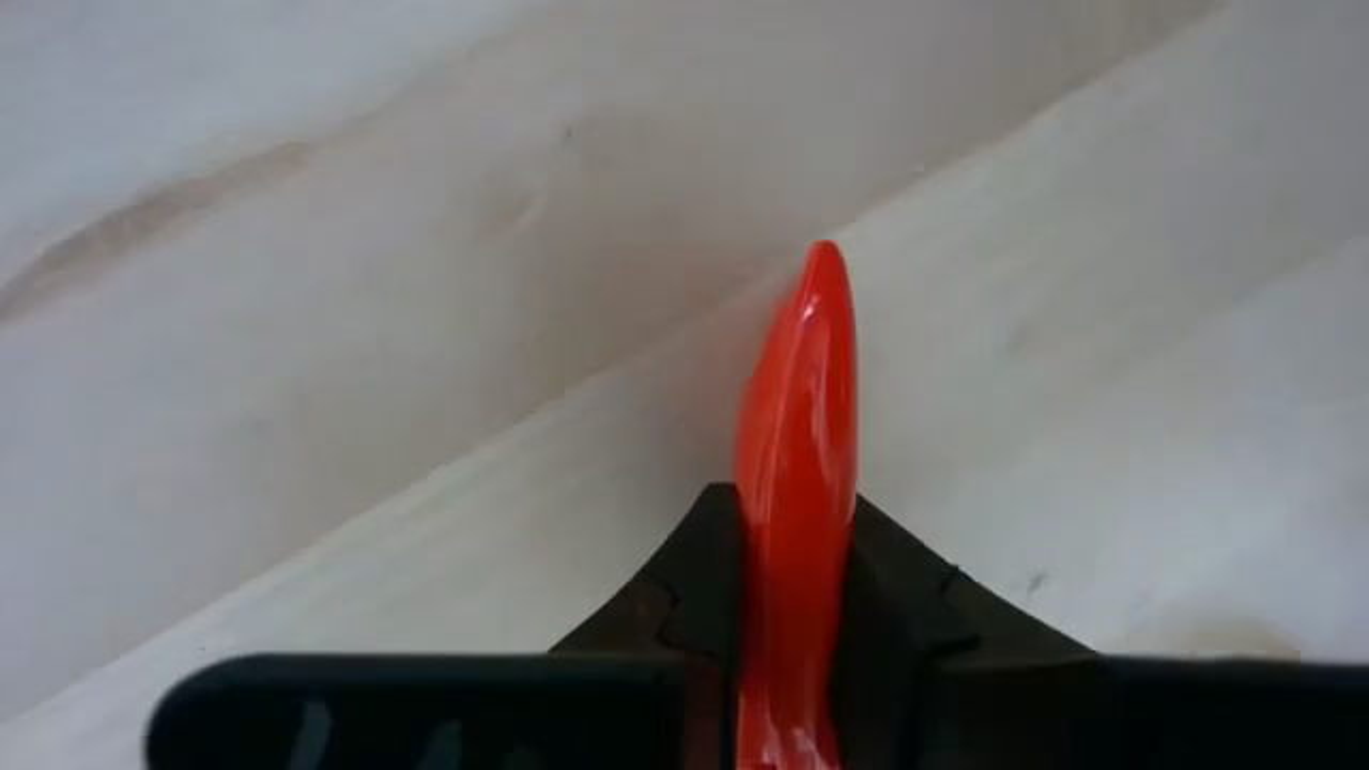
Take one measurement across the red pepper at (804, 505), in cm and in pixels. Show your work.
True size ≈ 1.4 cm
Edges: (741, 505), (854, 505)
Apparent size = 854 - 741 = 113 px
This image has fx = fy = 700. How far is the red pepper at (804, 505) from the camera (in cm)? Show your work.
Depth = focal length × true size / apparent size = 700 × 1.4 / 113 = 8.7 cm
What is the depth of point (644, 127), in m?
0.094
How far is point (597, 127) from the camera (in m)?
0.093
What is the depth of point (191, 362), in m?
0.089
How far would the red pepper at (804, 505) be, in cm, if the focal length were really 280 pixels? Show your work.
Depth = focal length × true size / apparent size = 280 × 1.4 / 113 = 3.5 cm
